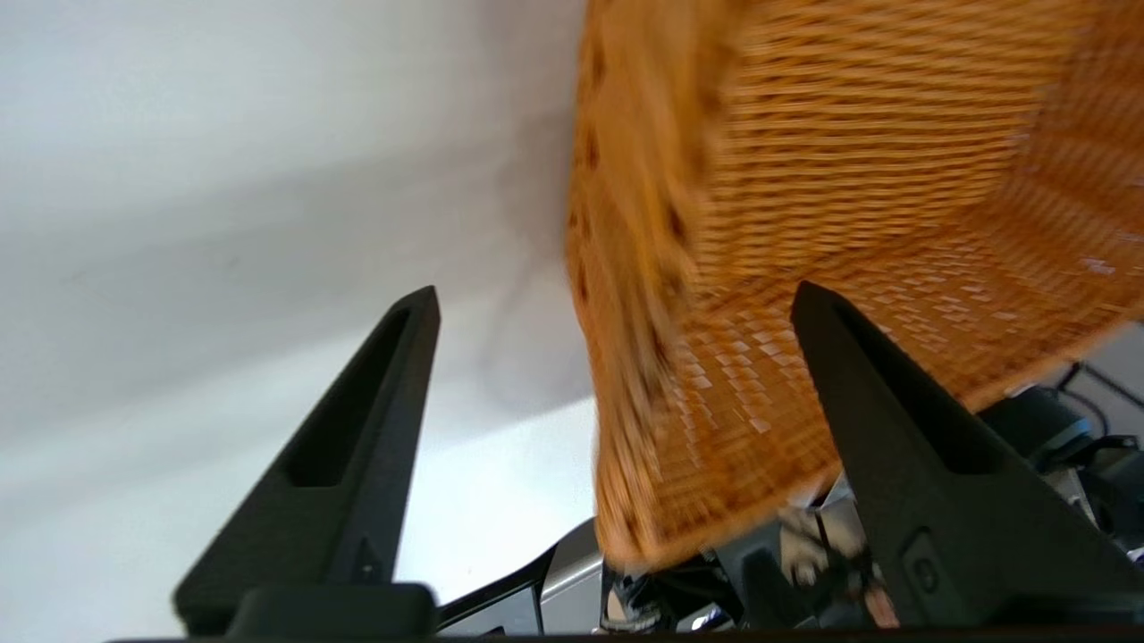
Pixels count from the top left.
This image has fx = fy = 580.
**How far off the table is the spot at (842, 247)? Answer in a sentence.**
Measured up from the table, the spot at (842, 247) is at 0.6 inches.

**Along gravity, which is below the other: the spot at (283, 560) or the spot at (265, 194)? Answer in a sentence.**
The one that's lower is the spot at (265, 194).

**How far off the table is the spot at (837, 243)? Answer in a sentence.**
Relative to the table, the height of the spot at (837, 243) is 0.6 inches.

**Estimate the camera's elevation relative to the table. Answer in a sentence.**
The lens's height over the table is 6.2 inches.

